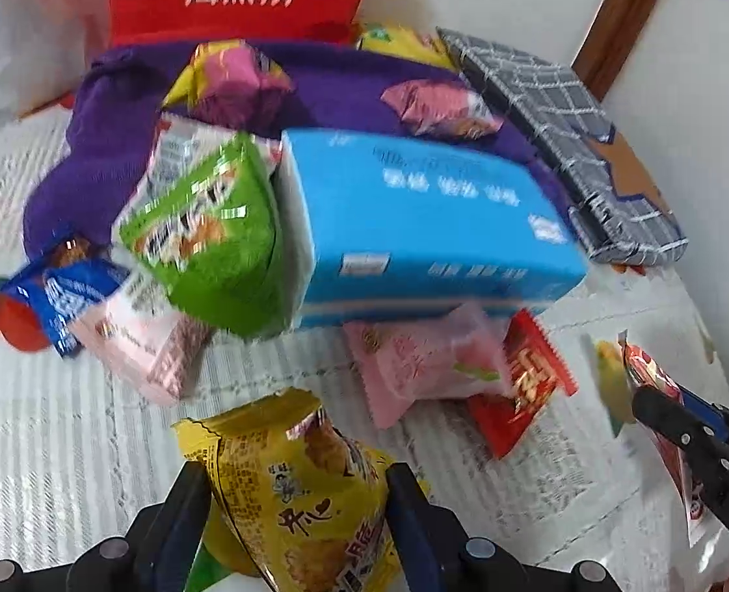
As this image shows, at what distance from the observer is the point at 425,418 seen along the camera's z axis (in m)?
0.177

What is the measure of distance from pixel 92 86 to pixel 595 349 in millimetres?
403

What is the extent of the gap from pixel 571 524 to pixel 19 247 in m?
0.340

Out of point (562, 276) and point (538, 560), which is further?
point (562, 276)

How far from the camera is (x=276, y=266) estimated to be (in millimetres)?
145

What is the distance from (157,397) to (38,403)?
0.060 meters

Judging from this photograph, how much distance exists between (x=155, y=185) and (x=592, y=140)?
51.3cm

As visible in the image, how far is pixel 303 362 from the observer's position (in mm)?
175

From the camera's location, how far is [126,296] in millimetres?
142

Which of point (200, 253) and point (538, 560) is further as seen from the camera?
point (538, 560)

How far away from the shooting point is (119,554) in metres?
0.054

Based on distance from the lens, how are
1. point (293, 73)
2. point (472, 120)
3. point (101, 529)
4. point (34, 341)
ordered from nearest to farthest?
1. point (101, 529)
2. point (34, 341)
3. point (472, 120)
4. point (293, 73)

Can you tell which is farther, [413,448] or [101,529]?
[413,448]

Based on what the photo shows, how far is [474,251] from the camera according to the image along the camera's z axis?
0.169m

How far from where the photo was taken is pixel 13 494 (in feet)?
0.323

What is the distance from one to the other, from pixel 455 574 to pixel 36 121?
1.291 ft

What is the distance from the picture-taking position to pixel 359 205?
0.523ft

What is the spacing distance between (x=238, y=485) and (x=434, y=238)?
0.394 ft

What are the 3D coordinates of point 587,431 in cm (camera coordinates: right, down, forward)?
(13.8, 7.3, 20.4)

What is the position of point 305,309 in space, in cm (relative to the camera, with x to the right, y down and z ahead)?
(-2.5, 0.6, 16.8)

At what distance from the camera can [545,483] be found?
0.174m

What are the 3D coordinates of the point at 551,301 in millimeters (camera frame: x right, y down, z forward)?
(111, -1, 220)

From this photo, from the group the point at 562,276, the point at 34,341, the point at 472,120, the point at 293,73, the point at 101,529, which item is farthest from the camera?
the point at 293,73
